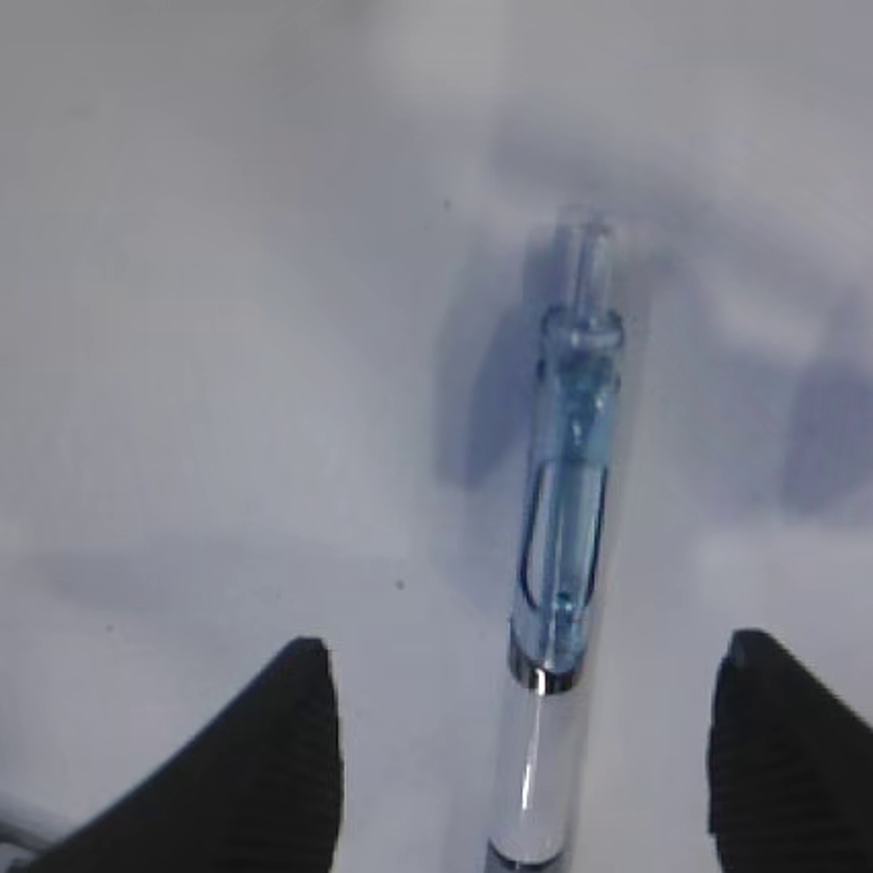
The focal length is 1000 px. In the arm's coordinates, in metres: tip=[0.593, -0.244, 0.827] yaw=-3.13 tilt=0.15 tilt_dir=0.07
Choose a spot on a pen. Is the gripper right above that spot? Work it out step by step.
Pen: at (578, 369)
Spot straight below the gripper: (536, 571)
Error right in the picture ≈ 0.004 m
Error up in the picture ≈ 0.029 m
Picture right, in the arm's axes = (cos(yaw), sin(yaw)) = (cos(-3.13), sin(-3.13)) = (-1.000, -0.012)
Picture up, in the arm's axes = (-sin(yaw), cos(yaw)) = (0.012, -1.000)
Move = error right × picture right + error up × picture up = 0.004 × (-1.000, -0.012) + 0.029 × (0.012, -1.000) = (-0.004, -0.029) m
New position = tip + move = (0.593, -0.244) + (-0.004, -0.029) = (0.589, -0.273) m
Length of the move = √((-0.004)² + (-0.029)²) = 0.029 m
Lined up (within 0.02 m)? 0.029 ≥ 0.02, so no
